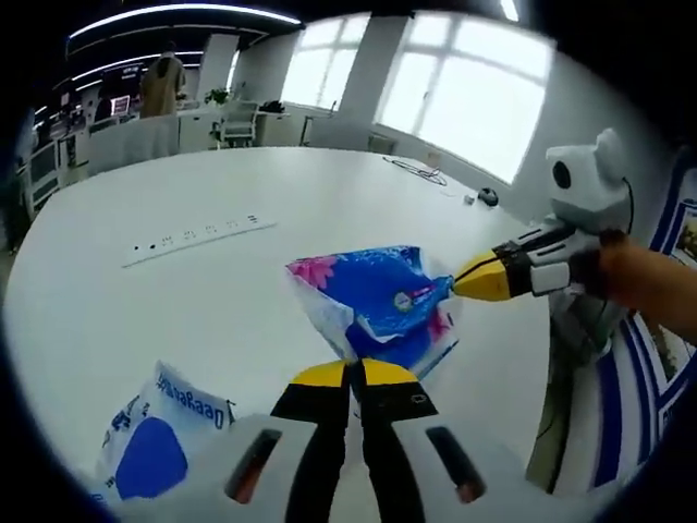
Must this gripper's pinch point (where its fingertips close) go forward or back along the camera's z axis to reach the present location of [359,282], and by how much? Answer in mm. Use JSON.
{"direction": "forward", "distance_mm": 29}

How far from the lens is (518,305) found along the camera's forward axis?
1.397 feet

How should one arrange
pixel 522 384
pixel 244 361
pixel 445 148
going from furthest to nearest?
pixel 445 148
pixel 522 384
pixel 244 361

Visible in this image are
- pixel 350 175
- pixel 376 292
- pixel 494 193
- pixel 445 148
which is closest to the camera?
pixel 376 292

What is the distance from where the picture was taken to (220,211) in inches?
15.21

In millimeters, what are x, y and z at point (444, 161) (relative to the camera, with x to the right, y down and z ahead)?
(915, -991, 2052)

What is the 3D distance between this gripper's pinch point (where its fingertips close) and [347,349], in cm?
0.7

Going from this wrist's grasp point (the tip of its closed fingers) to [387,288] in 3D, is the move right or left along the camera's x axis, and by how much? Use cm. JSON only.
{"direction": "right", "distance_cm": 2.6}

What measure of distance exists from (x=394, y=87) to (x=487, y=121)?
1.177 m

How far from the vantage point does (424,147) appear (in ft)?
7.079

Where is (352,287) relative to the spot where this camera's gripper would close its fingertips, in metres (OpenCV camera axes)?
(0.001, -0.033, 0.025)

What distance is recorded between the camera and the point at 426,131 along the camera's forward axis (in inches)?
83.19

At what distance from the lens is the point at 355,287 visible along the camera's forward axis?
15.0cm

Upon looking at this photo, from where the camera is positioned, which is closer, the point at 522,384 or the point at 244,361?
the point at 244,361

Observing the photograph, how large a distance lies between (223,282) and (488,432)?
38.9 centimetres

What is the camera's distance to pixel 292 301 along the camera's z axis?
0.279 meters

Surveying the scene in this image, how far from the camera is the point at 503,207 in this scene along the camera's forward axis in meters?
1.797

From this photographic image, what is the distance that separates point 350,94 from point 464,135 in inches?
62.93

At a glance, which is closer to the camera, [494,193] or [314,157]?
[314,157]

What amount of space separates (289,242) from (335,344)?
28.2 centimetres

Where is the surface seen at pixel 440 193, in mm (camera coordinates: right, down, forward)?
(408, -315, 1008)

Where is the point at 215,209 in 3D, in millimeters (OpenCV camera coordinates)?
(-276, -98, 386)

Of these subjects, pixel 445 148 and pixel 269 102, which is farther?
pixel 269 102

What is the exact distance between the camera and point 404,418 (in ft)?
0.200

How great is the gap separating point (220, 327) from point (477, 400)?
323 mm

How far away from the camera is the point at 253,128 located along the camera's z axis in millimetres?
2504

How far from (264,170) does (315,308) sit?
628 millimetres
